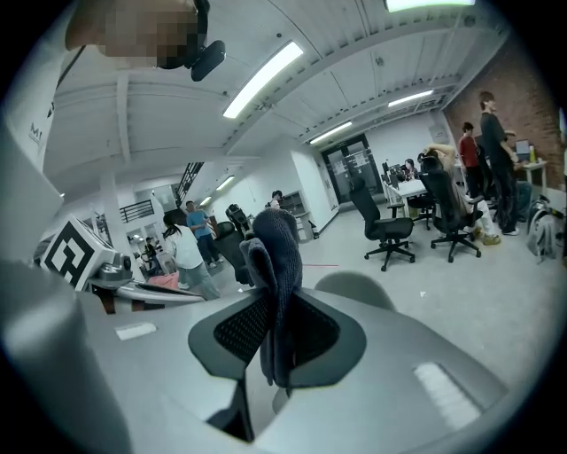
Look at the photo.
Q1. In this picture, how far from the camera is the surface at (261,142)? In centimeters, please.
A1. Looks like 321.2cm.

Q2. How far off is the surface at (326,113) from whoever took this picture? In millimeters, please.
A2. I'd say 2619mm.

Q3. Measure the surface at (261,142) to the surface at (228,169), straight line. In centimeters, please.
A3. Around 161.9cm, point to point.

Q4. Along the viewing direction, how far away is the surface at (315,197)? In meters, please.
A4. The depth is 3.716m.

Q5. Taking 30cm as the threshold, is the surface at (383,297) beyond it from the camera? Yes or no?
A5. yes

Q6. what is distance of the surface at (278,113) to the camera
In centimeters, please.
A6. That's 219.8cm.

